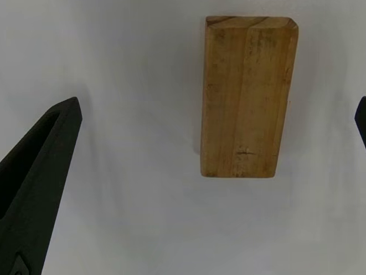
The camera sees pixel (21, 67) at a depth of one hundred fifty-two millimetres.
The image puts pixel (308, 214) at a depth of one hundred ninety-seven millimetres.
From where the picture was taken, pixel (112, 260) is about two hundred eleven millimetres away.
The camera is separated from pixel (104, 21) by one hundred forty-three millimetres.
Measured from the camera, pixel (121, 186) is one hundred eighty-four millimetres away.
